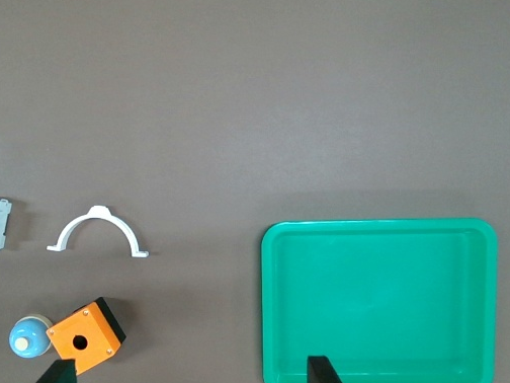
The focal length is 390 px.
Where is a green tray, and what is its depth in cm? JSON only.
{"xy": [392, 298], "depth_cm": 58.4}
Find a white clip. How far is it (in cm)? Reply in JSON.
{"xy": [97, 212], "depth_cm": 58.3}
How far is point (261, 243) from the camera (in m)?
0.588
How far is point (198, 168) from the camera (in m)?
0.585
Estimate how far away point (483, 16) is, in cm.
54.9
